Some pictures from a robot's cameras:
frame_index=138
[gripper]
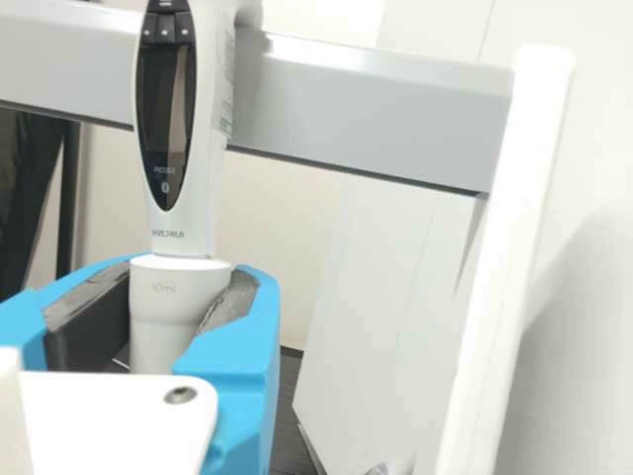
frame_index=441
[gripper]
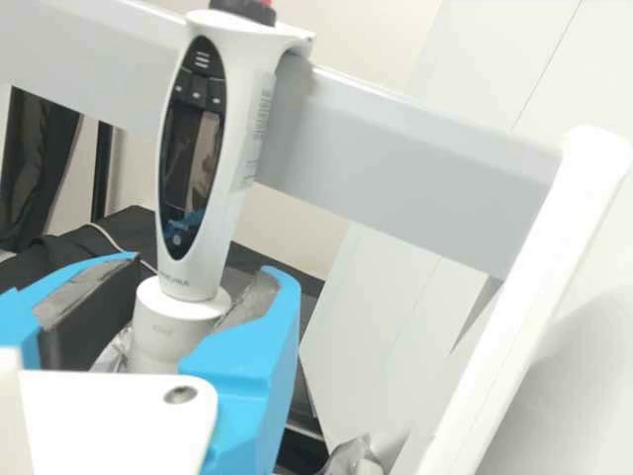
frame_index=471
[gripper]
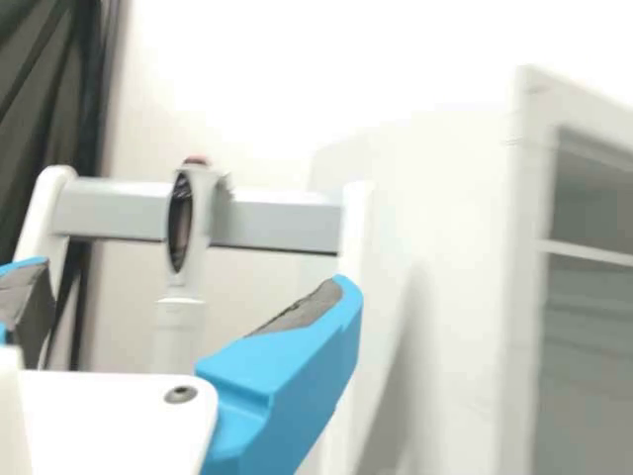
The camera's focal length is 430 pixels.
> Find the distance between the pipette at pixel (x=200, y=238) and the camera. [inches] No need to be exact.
13
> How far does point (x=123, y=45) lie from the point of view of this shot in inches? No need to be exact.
50
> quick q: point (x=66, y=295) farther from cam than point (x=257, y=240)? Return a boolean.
true
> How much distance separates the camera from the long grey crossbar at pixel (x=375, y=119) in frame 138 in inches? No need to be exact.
7
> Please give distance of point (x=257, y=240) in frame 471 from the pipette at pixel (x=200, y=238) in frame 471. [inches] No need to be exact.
2
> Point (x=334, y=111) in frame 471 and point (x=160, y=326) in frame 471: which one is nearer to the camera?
point (x=160, y=326) in frame 471
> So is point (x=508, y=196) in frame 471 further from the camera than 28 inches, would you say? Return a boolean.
false
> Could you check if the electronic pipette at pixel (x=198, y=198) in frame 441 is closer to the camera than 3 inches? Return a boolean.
false
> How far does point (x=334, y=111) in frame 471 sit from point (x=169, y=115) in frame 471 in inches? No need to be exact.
18
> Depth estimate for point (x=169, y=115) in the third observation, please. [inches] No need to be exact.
48
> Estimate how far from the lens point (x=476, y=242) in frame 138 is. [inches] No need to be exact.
7
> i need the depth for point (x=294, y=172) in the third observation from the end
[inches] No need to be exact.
39
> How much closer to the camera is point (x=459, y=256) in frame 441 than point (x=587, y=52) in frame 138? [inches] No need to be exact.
2
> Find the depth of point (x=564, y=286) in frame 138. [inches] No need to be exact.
9
